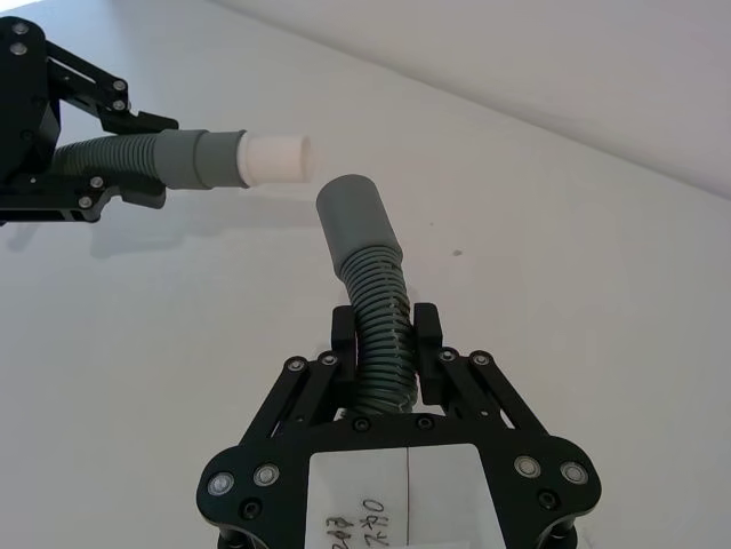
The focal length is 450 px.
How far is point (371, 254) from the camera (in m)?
0.170
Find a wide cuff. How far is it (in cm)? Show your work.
Pixel: (358, 222)
Edge pixels: (323, 231), (385, 212)
Size in the image = √((385 - 323)² + (231 - 212)²) = 65 px
Actual size ≈ 2.6 cm
Distance = focal length · actual size / size in the image = 450 · 2.6 / 65 = 18.0 cm
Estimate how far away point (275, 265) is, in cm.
26.8
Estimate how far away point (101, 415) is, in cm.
22.0
